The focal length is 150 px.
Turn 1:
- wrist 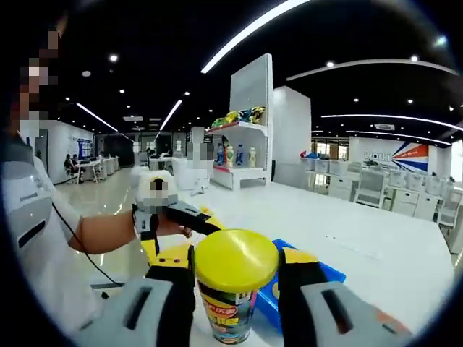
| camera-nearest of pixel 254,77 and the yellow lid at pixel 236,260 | The yellow lid at pixel 236,260. |
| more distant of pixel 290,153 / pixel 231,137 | Pixel 290,153. |
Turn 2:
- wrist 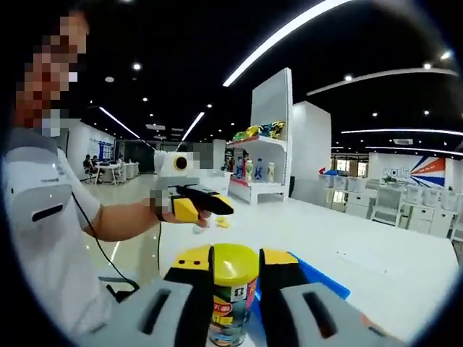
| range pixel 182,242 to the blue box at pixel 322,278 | 0.48 m. |
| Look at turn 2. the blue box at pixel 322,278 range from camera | 0.25 m. |
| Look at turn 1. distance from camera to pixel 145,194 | 0.22 m. |
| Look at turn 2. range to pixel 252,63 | 1.82 m. |
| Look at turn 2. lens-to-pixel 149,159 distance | 6.17 m. |
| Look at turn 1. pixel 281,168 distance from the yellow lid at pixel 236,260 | 2.49 m. |
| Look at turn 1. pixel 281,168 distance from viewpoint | 2.48 m. |
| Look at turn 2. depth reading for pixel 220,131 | 5.78 m. |
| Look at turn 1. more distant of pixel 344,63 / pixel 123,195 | Pixel 123,195. |
